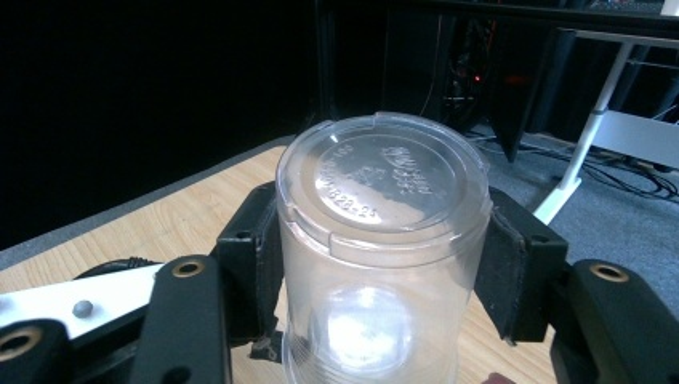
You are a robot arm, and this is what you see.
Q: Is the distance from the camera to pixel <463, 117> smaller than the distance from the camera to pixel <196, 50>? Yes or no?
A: No
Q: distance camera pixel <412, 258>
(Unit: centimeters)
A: Approximately 7.6 cm
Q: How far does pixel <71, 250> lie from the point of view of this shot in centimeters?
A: Approximately 45.0 cm
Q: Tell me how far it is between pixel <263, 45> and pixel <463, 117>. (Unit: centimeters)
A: Approximately 121.5 cm
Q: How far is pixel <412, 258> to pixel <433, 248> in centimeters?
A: Approximately 0.5 cm
